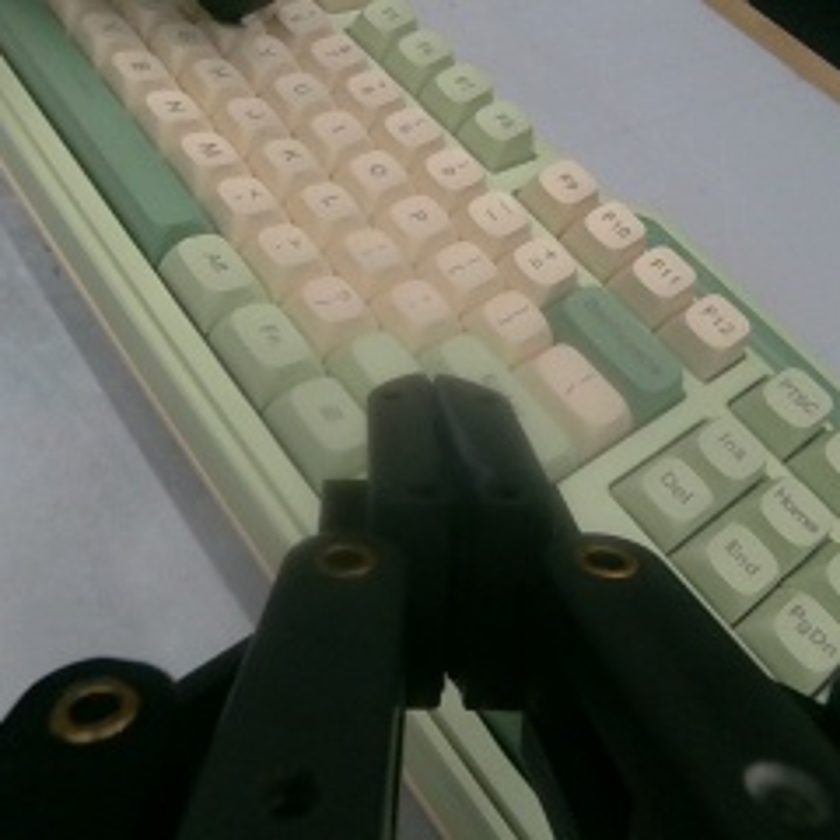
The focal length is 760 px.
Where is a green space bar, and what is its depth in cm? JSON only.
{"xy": [138, 183], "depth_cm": 18.4}
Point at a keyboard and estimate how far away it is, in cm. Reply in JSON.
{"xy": [327, 229], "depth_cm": 19.0}
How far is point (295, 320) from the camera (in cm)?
17.5
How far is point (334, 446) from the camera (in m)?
0.15
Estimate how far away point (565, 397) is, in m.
0.17
